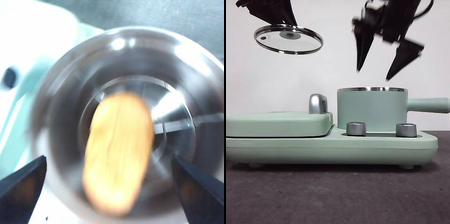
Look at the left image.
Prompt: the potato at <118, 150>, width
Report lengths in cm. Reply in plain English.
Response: To grasp the potato at <118, 150>, the gripper must open about 5.0 centimetres.

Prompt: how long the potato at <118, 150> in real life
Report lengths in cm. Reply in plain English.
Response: Measured end to end, the potato at <118, 150> is approximately 9.7 centimetres.

